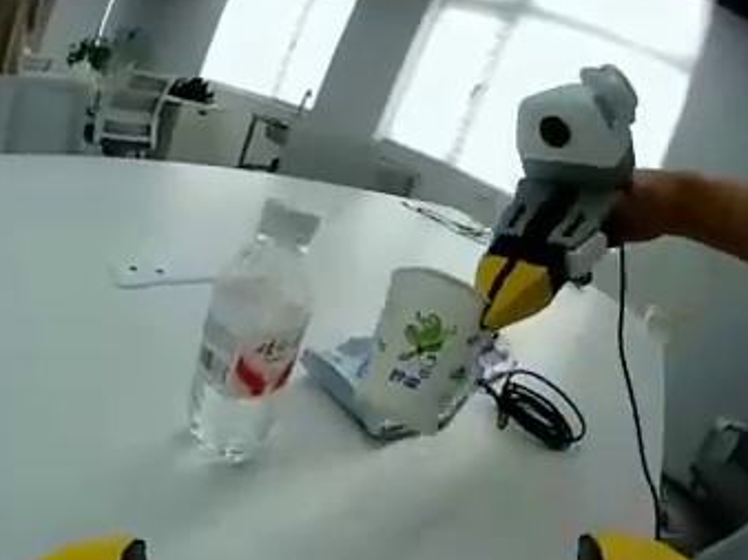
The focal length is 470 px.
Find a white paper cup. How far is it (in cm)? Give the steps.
Location: (421, 366)
Endpoints: (400, 424), (449, 277)
Apparent span = √((449 - 400)² + (424 - 277)²) = 155 px
True span ≈ 8.6 cm
Depth = focal length · true span / apparent span = 470 · 8.6 / 155 = 26.1 cm
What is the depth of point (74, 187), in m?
0.652
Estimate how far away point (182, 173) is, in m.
0.947
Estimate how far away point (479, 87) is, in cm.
253.9
